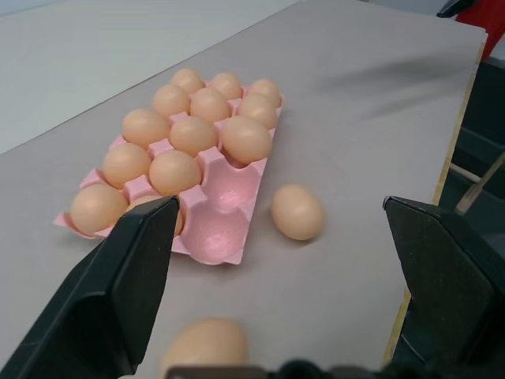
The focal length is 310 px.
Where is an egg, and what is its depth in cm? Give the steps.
Location: (297, 212)
Endpoints: (275, 192), (317, 234)
Apparent size = √((317 − 275)² + (234 − 192)²) = 59 px
True size ≈ 4.4 cm
Depth = focal length × true size ÷ apparent size = 310 × 4.4 ÷ 59 = 23.1 cm
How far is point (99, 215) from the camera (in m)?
0.206
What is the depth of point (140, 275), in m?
0.070
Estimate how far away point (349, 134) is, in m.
0.343
